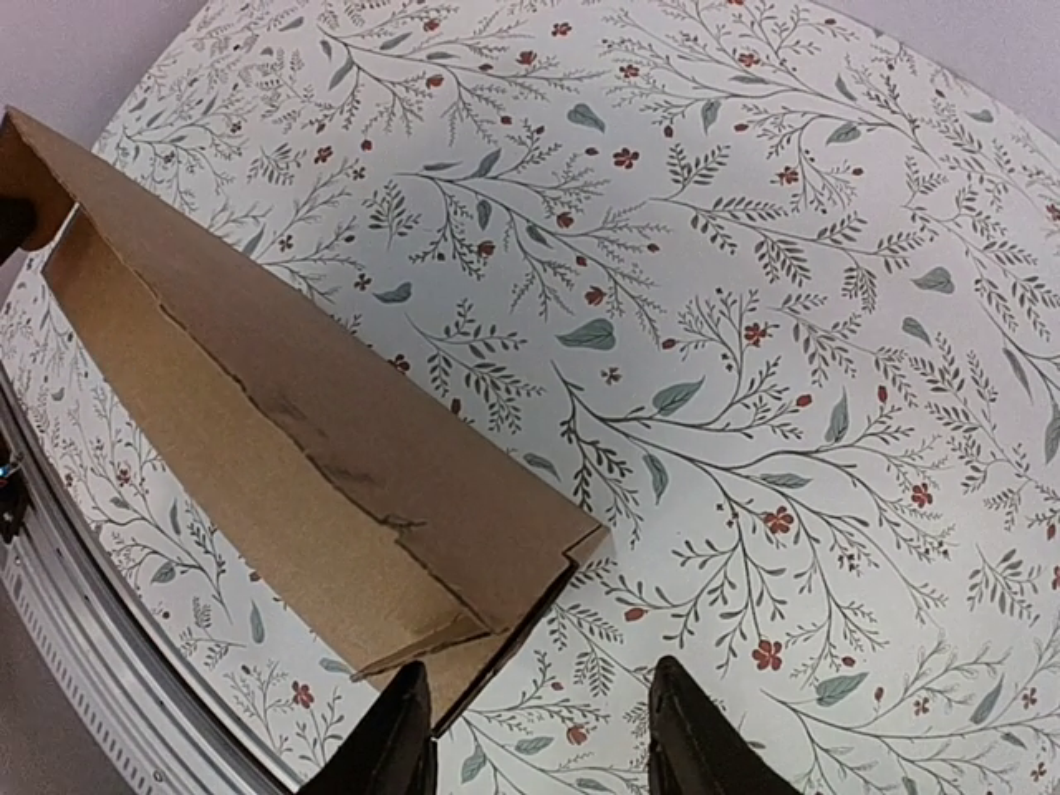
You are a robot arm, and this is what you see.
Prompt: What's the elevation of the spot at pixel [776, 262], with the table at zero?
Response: ~0mm

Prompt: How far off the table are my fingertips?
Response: ~213mm

